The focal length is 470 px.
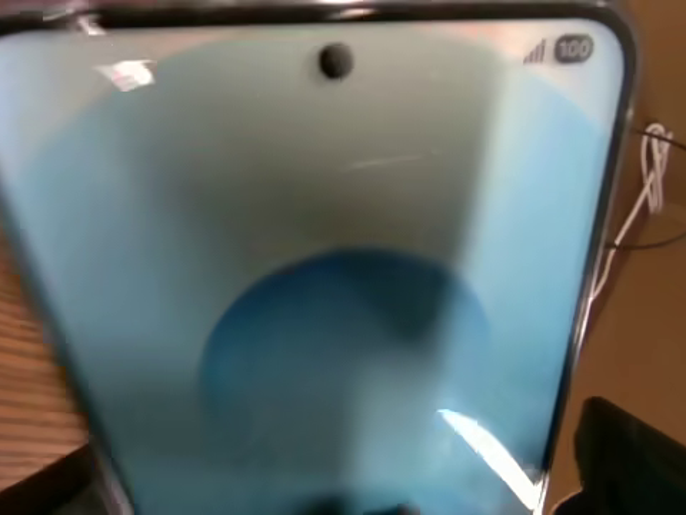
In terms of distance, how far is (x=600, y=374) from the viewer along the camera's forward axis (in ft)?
2.452

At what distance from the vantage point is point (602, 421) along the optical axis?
81mm

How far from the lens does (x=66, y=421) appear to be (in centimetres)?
25.7

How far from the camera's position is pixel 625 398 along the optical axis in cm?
71.5

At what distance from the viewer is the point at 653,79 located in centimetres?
57.0

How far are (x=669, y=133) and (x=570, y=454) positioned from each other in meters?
0.525

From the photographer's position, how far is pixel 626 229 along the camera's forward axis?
2.397 ft

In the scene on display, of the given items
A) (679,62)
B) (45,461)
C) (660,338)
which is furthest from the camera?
(660,338)

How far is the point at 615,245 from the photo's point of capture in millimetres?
724

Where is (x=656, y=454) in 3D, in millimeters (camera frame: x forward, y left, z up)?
(65, -47, -30)

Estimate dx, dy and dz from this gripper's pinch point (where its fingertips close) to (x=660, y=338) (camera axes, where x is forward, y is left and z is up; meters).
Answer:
(0.624, -0.520, -0.101)

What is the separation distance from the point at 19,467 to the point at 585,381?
0.778 metres

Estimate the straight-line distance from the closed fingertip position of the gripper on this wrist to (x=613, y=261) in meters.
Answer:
0.793

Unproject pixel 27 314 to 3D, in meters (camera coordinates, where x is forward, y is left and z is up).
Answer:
(0.229, 0.146, -0.026)

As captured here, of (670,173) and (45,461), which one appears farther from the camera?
(670,173)

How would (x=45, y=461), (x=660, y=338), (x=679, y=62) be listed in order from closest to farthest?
(x=45, y=461) < (x=679, y=62) < (x=660, y=338)

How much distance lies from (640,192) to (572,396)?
363mm

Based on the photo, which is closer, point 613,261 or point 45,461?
point 45,461

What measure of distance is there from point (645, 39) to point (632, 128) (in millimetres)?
131

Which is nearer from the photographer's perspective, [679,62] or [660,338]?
[679,62]

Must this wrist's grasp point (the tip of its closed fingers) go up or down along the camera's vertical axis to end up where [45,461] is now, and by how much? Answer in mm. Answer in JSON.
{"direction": "down", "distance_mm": 73}

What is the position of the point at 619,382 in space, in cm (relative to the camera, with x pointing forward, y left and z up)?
(72.7, -46.0, -20.9)

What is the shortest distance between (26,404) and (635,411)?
0.796 meters

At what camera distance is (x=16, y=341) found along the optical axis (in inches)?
9.05

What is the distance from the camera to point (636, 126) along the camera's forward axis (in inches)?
24.73

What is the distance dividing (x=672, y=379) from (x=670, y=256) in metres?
0.216
